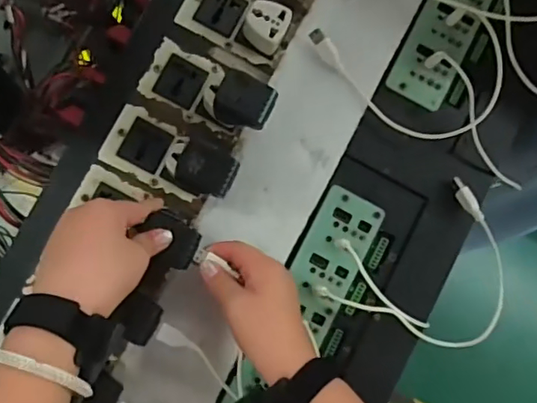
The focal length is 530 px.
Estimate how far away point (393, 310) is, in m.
0.474
